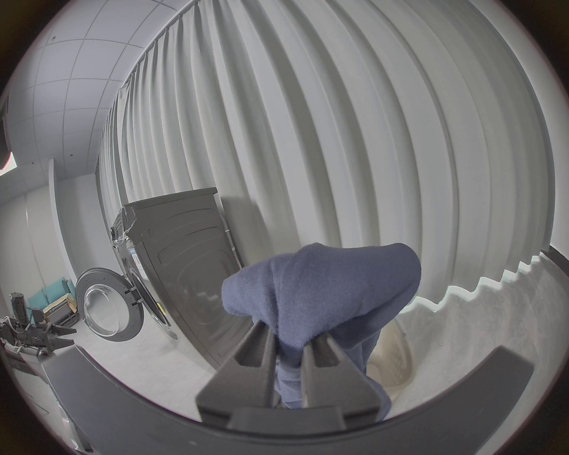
Next, the distance between the surface at (319, 135) and the surface at (179, 146). Tell me briefly. About 91.2 centimeters, straight-line.
Figure out whether the surface at (319, 135) or the surface at (179, 146) is nearer the camera. Tell me briefly. The surface at (319, 135).
Estimate, in the real 3D scene, the distance from the surface at (166, 270) to the surface at (402, 120). Tell me briefly. I'd say 103.0 centimeters.
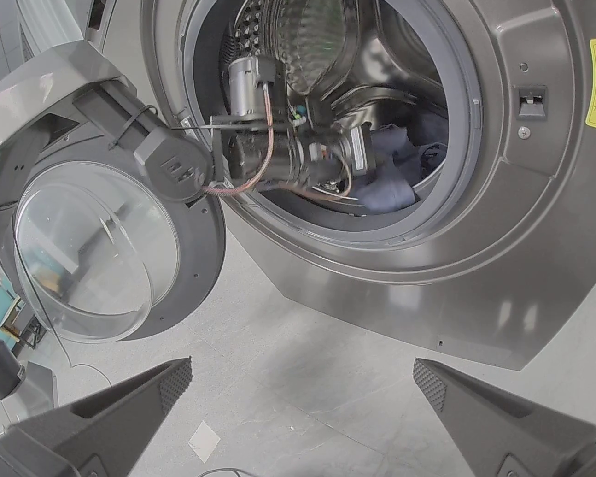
Next, the distance between the surface at (454, 385) and the surface at (375, 33). Tell me briefly. About 46.8 centimeters, straight-line.
Figure out whether the surface at (81, 206) or the surface at (454, 385) is nearer the camera. Tell me briefly. The surface at (454, 385).
Estimate, in the real 3D scene, the distance from the surface at (371, 95) to the surface at (81, 206). Tell me briefly. I'd say 54.5 centimeters.
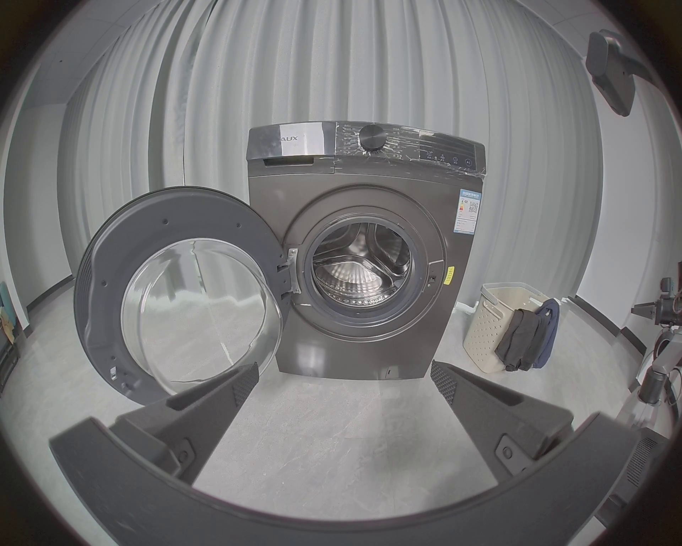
Next, the distance between the surface at (491, 348) and the surface at (458, 343). Tell me briefly. About 24.6 centimeters, straight-line.
Figure out whether the surface at (458, 343) or the surface at (467, 387) is nearer the camera. Tell me briefly. The surface at (467, 387).
Estimate, in the real 3D scene, the distance from the surface at (455, 194) to the surface at (236, 268). Tell me briefly. I'd say 51.5 centimeters.
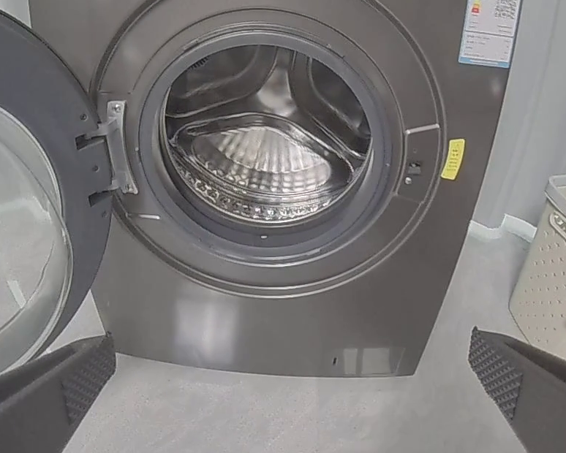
Next, the distance between the surface at (430, 58) and the surface at (453, 115). Tell me briefly. About 7.8 centimeters, straight-line.
Figure out whether the surface at (453, 115) or the surface at (223, 340) is nearer the camera. Tell me briefly. The surface at (453, 115).
Estimate, in the real 3D scene, the distance from the surface at (289, 21) to the surface at (223, 340). Tell me briefly. I'd say 52.9 centimeters.
